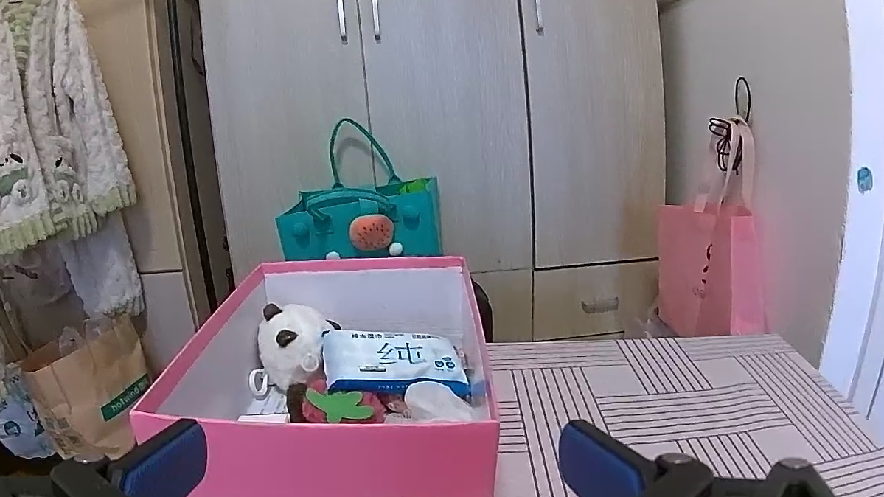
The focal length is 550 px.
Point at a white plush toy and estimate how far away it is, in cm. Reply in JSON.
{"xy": [290, 334], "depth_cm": 48.6}
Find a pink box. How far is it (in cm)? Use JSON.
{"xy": [298, 493], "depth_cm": 28.8}
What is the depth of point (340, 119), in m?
1.162
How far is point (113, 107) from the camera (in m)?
1.232
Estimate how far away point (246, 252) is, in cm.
126.4
